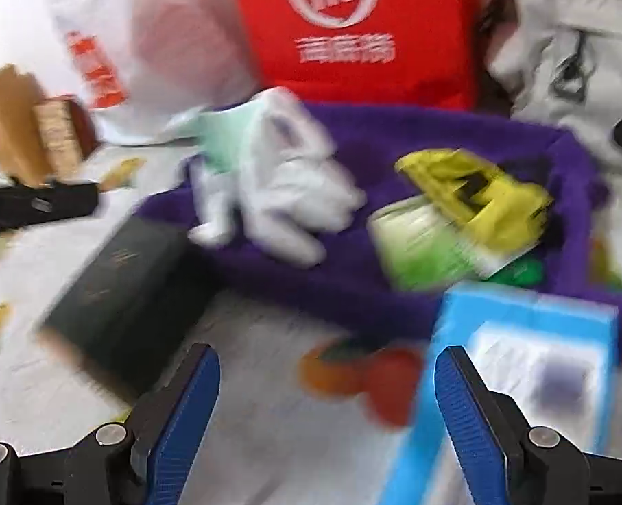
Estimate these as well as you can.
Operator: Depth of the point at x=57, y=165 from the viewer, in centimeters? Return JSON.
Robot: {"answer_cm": 87.0}
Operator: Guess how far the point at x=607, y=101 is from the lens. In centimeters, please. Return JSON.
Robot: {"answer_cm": 26.7}
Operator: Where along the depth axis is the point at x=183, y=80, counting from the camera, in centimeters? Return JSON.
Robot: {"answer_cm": 41.8}
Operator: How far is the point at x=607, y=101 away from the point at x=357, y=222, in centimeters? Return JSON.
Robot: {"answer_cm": 23.7}
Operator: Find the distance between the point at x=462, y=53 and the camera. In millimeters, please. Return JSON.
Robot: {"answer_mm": 324}
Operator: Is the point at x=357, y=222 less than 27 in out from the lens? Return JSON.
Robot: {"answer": true}
